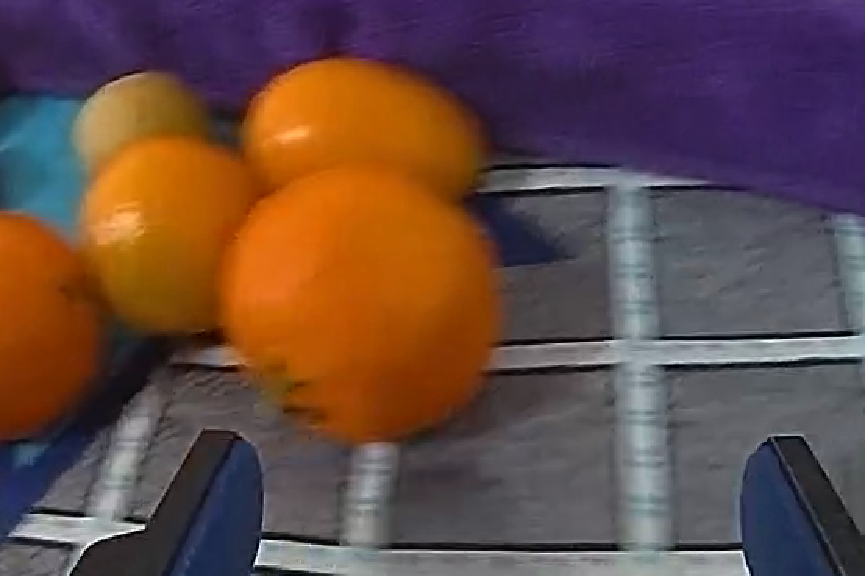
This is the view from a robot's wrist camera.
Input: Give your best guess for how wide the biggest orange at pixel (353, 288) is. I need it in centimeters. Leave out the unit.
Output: 4.2
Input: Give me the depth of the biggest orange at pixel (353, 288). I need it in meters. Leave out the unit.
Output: 0.132
